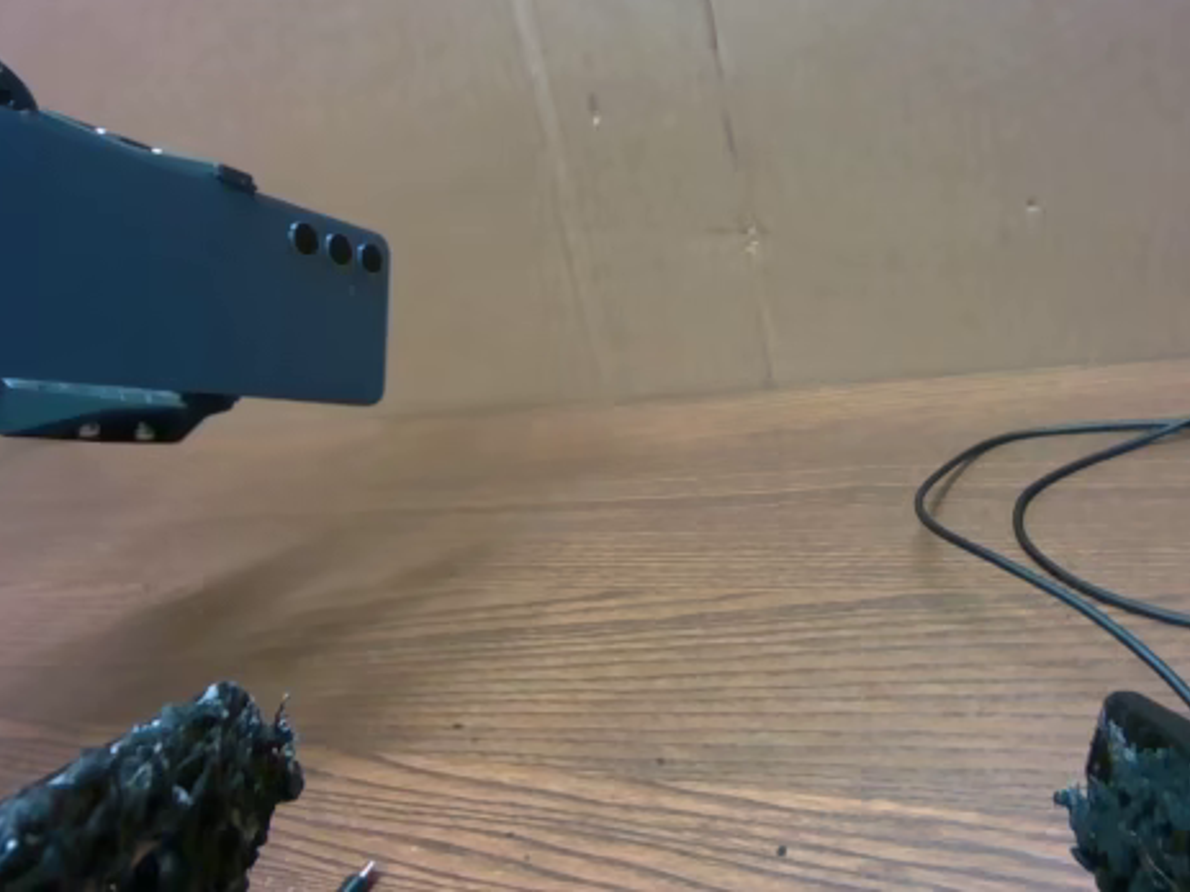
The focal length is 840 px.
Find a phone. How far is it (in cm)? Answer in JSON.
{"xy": [140, 276], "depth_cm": 26.1}
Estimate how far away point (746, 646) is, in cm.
38.7
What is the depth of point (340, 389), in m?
0.339
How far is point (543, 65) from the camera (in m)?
0.599
